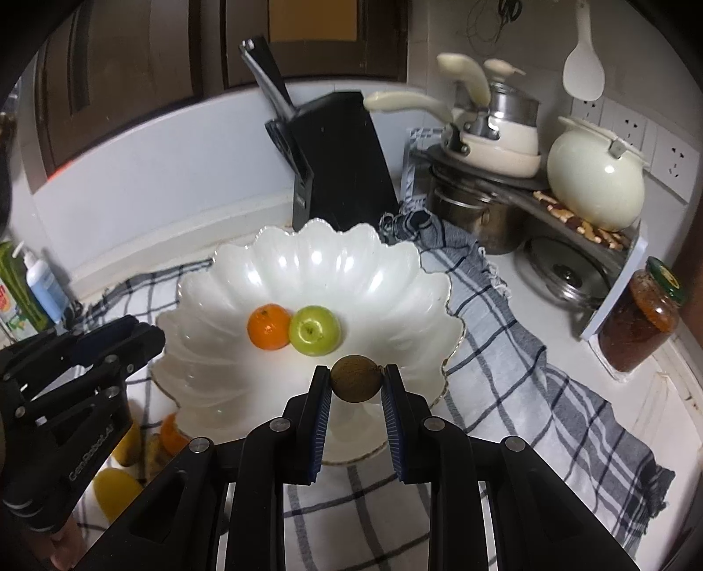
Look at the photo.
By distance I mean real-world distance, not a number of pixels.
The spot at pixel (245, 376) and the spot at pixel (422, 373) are 16.8 cm apart.
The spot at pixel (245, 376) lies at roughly 24.8 cm from the camera.
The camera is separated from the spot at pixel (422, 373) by 21.7 cm.
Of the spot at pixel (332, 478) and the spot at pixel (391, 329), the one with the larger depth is the spot at pixel (391, 329).
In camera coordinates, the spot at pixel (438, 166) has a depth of 38.9 cm.
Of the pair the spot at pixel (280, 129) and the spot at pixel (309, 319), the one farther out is the spot at pixel (280, 129).
